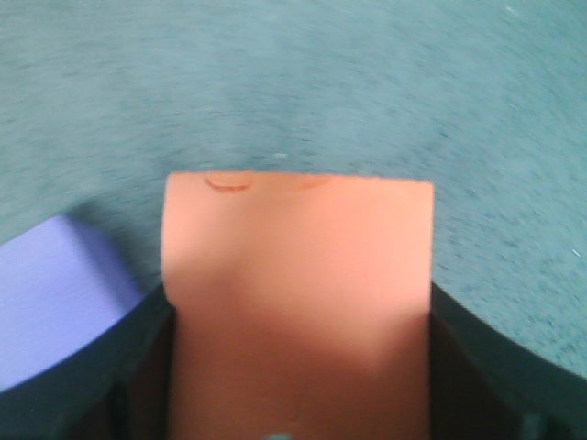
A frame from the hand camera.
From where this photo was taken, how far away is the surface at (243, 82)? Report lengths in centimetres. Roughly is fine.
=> about 30cm
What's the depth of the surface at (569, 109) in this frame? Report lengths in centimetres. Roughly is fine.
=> about 31cm
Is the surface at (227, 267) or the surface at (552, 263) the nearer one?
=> the surface at (227, 267)
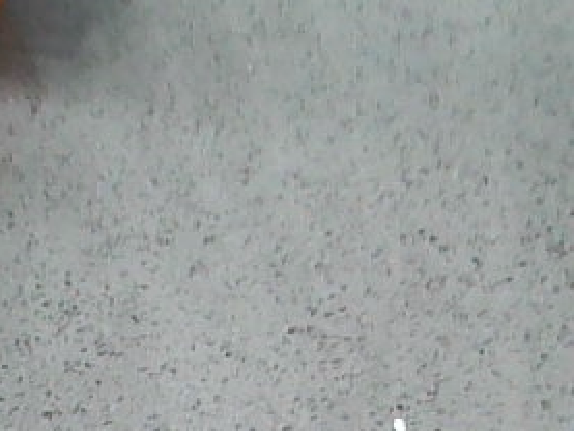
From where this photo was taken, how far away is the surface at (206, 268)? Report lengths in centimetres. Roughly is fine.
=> about 36cm
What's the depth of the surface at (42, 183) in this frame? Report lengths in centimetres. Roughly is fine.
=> about 40cm
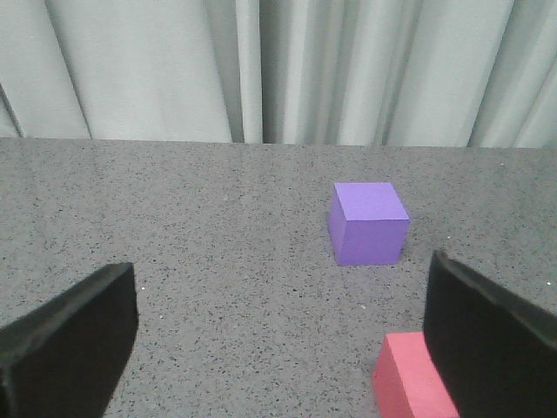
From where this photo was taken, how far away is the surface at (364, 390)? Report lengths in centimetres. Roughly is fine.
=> about 32cm
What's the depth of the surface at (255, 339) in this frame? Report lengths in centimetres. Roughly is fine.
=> about 36cm
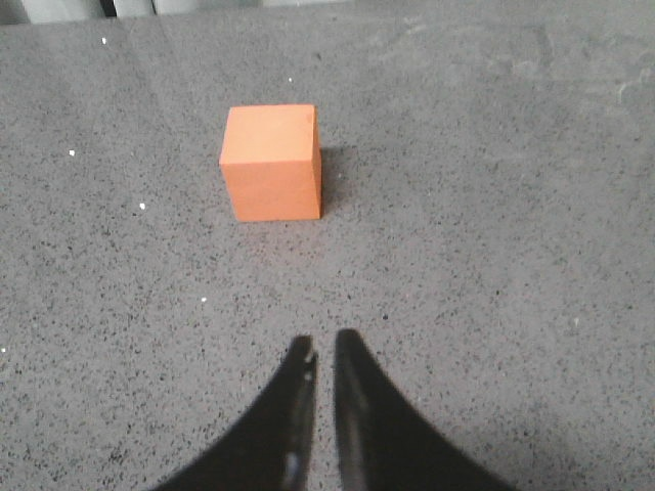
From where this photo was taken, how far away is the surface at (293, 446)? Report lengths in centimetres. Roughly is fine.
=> about 7cm
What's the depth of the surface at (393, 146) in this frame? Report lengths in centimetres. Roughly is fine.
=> about 42cm
